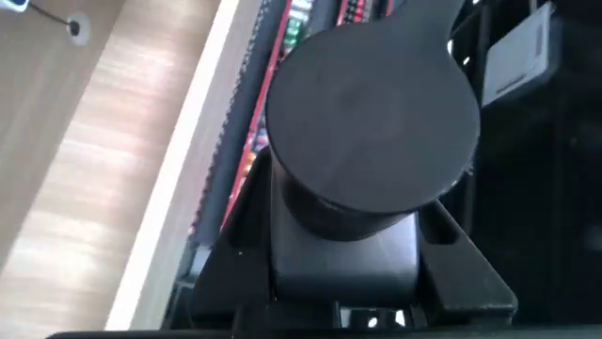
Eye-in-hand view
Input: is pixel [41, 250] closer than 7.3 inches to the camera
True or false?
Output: false
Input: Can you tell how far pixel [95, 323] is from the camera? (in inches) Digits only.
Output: 18
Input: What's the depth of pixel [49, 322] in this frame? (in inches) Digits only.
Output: 17
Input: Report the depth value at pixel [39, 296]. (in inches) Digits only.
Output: 17
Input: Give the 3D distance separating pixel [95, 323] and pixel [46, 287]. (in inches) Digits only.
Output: 3
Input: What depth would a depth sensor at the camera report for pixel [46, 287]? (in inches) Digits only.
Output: 18
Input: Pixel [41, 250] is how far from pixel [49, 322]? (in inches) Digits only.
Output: 4
